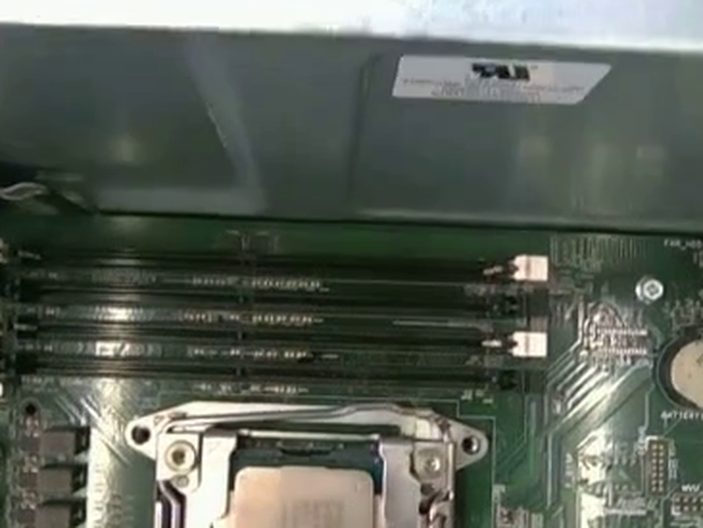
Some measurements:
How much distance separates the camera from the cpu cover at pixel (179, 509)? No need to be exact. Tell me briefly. Along the camera's viewing axis, the cpu cover at pixel (179, 509) is 207 millimeters out.
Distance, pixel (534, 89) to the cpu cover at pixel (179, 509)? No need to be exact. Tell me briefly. The real-world distance between pixel (534, 89) and the cpu cover at pixel (179, 509) is approximately 150 millimeters.
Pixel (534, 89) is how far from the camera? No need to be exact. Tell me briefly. The distance from the camera to pixel (534, 89) is 119 millimeters.
